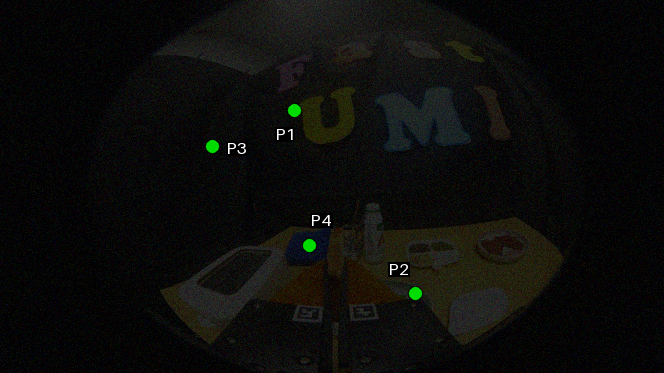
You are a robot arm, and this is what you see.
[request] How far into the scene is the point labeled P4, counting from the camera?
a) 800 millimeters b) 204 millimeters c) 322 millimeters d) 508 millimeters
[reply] d) 508 millimeters
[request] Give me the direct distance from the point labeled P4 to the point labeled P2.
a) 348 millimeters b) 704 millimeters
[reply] a) 348 millimeters
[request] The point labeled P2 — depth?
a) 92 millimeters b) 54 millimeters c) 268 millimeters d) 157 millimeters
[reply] c) 268 millimeters
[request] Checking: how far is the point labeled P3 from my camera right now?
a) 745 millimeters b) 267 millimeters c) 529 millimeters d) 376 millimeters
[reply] a) 745 millimeters
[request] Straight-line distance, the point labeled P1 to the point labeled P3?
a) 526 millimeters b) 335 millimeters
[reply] a) 526 millimeters
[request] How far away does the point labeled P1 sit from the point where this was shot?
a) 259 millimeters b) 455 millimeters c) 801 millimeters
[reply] c) 801 millimeters
